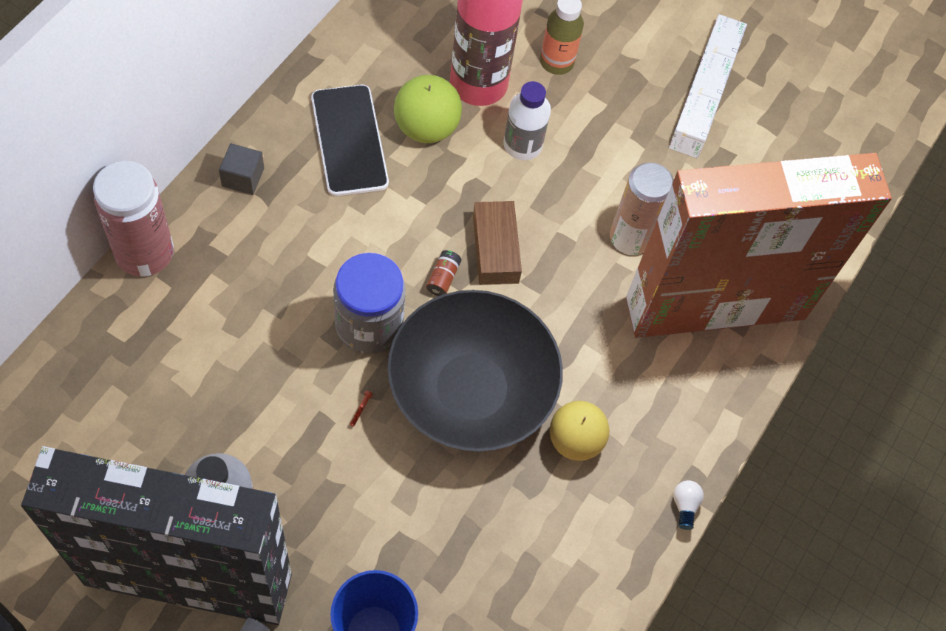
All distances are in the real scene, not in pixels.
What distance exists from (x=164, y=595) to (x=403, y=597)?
0.805 ft

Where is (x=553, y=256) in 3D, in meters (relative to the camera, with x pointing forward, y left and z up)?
(1.553, -0.098, 0.072)

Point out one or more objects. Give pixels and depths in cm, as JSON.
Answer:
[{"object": "box", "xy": [162, 534], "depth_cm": 108.7}, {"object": "jar", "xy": [133, 218], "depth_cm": 137.9}]

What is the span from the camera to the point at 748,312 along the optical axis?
1493 millimetres

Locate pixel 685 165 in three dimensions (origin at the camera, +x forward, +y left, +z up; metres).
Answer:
(1.625, -0.270, 0.191)

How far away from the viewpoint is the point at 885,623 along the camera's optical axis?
2190 millimetres

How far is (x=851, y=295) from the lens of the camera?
8.090 ft

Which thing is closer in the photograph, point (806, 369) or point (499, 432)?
point (499, 432)

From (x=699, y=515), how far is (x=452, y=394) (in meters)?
0.307

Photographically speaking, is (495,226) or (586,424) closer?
(586,424)

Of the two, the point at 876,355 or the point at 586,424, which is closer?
the point at 586,424

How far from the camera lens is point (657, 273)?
139.1cm

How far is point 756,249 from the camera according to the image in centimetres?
134.6

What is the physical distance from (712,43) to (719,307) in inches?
15.53

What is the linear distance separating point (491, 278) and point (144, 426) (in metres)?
0.431

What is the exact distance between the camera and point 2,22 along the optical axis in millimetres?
2591

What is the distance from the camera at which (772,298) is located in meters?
1.469

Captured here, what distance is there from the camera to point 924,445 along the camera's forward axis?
234.0 cm
